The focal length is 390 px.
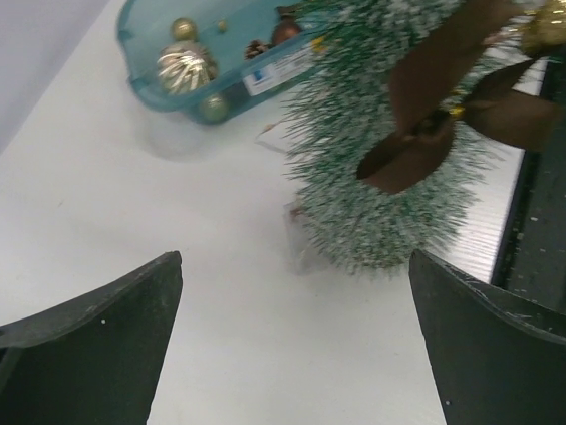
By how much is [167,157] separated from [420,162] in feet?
1.35

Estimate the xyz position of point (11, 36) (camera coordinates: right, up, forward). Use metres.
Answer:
(-0.409, 0.265, 0.604)

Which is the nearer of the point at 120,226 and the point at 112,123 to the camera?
the point at 120,226

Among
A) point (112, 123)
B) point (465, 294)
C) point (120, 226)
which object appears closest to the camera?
point (465, 294)

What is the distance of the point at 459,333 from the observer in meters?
0.10

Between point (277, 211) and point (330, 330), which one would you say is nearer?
point (330, 330)

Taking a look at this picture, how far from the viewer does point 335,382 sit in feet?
1.13

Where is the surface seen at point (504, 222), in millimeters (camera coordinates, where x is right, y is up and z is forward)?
(207, -9, 357)

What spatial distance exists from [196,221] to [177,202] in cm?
4.1

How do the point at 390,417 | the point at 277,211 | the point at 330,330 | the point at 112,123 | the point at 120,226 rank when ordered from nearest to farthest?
the point at 390,417 < the point at 330,330 < the point at 277,211 < the point at 120,226 < the point at 112,123

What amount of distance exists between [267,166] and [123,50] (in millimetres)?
241

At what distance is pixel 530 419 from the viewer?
7.1 cm

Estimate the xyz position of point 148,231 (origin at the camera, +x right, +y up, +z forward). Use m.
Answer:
(-0.162, -0.023, 0.478)

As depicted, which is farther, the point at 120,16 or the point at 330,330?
the point at 120,16

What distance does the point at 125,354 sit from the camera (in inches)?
4.05

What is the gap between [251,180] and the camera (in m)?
0.46

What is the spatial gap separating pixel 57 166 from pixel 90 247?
0.528 ft

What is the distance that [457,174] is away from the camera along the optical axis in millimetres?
243

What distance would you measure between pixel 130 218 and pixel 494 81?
443mm

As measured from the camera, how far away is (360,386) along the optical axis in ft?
1.11

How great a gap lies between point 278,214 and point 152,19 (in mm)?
355

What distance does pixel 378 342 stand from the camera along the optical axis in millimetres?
348

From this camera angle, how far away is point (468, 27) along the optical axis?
0.441 feet
